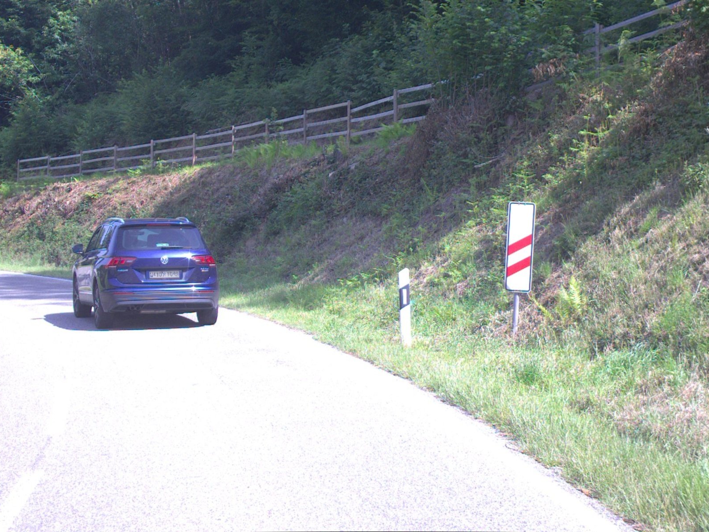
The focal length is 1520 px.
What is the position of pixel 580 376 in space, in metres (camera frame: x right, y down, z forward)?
(1.91, 0.92, 12.80)

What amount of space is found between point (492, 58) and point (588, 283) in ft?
38.5

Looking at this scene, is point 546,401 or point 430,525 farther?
point 546,401

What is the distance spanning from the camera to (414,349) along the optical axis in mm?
16893

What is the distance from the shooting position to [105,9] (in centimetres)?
6750

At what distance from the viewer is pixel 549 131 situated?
25310 mm

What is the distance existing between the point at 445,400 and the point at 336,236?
1720 cm

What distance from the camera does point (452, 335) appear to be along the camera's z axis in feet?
61.3

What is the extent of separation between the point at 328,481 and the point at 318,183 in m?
26.4

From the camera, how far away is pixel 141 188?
1902 inches

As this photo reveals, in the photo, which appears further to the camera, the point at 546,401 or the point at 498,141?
the point at 498,141

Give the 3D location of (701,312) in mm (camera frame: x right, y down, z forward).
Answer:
(2757, 366, 12024)

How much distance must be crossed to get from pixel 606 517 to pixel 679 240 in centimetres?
674

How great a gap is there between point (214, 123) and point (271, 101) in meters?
4.21

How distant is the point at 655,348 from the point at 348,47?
1562 inches

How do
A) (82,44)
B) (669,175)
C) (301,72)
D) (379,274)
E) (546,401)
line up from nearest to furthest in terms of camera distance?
1. (546,401)
2. (669,175)
3. (379,274)
4. (301,72)
5. (82,44)

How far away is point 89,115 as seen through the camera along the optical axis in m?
63.7

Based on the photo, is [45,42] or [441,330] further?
[45,42]

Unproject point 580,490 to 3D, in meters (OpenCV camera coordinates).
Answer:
(1.33, 1.32, 8.95)

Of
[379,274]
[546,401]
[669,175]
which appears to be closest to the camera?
[546,401]

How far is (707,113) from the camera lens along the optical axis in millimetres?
18166

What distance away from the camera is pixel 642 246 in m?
15.9

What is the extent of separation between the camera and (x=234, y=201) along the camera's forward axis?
39.7 meters
